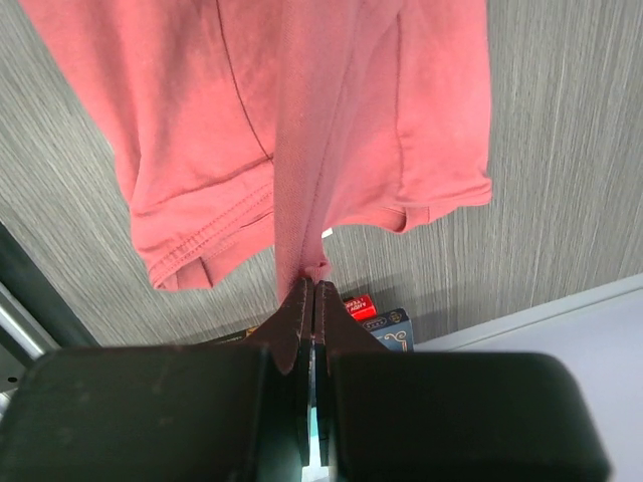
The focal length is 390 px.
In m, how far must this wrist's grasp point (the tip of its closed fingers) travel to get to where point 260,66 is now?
0.136

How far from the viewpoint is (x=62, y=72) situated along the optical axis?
199 millimetres

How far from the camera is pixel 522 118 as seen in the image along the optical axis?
278 millimetres

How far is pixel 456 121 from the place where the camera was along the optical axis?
0.248 metres

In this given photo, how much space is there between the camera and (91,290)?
27.9 centimetres

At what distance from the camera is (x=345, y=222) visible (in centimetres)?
28.7

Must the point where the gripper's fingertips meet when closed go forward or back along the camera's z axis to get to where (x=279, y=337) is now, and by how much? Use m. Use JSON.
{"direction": "back", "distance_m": 0.061}

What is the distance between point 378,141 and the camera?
0.804ft

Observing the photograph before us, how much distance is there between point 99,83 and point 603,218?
40.1 centimetres

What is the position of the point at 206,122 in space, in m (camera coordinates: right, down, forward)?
(-0.066, -0.068, 0.223)

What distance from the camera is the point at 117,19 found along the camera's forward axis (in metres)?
0.191

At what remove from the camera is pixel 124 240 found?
264 mm

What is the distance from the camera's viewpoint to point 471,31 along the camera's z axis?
0.736ft

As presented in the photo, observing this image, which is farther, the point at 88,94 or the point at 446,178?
the point at 446,178

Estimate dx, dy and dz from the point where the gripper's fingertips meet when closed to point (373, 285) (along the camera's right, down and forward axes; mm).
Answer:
(45, 20, 184)

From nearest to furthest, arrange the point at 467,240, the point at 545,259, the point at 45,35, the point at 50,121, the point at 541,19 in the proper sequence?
the point at 45,35 < the point at 50,121 < the point at 541,19 < the point at 467,240 < the point at 545,259

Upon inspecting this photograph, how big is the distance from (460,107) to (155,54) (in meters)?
0.178

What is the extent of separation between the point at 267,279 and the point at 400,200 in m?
0.118

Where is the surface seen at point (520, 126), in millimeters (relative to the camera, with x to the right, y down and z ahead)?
(142, -82, 281)

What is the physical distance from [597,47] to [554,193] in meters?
0.109

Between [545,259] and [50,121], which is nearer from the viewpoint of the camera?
[50,121]

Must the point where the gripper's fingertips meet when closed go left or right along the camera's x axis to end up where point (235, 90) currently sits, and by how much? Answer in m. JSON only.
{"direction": "left", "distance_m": 0.046}

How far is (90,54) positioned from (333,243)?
7.44 inches

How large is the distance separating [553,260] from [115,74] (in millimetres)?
377

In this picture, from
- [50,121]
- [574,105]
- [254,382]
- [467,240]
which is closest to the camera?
[254,382]

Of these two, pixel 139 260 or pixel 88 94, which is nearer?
pixel 88 94

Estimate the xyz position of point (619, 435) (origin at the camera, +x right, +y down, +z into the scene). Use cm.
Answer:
(28.9, 19.0, 38.1)
